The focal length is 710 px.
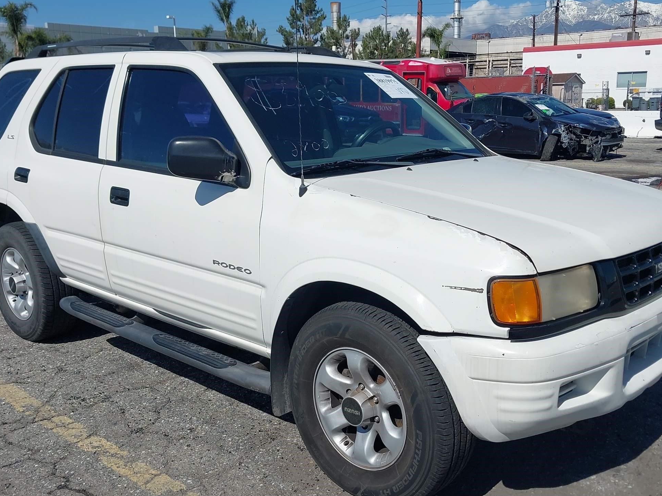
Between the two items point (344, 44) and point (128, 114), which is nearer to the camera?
point (128, 114)

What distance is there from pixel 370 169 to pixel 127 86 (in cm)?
157

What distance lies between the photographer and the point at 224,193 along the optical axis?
3.37m

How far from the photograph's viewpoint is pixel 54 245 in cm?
457

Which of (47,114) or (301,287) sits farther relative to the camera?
(47,114)

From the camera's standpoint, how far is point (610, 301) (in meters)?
2.70

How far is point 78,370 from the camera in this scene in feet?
15.2

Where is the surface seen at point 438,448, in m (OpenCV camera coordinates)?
(0.41, 0.77, 2.67)

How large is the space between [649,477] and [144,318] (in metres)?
3.05

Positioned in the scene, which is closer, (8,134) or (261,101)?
(261,101)

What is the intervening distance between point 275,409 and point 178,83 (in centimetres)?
179

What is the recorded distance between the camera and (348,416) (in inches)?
118

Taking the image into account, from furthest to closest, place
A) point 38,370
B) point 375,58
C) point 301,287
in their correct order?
point 375,58
point 38,370
point 301,287

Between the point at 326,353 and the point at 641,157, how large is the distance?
16019mm

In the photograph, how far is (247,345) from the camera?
346 centimetres

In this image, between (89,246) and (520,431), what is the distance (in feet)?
9.19

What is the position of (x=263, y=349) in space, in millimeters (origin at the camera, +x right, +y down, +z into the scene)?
(-324, 485, 3385)

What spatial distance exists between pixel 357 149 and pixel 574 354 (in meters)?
1.66

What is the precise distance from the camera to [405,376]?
2686 mm

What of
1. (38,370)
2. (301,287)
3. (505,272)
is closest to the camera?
(505,272)

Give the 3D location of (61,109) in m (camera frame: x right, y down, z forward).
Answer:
(-1.71, -0.88, 4.58)

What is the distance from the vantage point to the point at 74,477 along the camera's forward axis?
3338 mm

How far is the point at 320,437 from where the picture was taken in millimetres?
3128
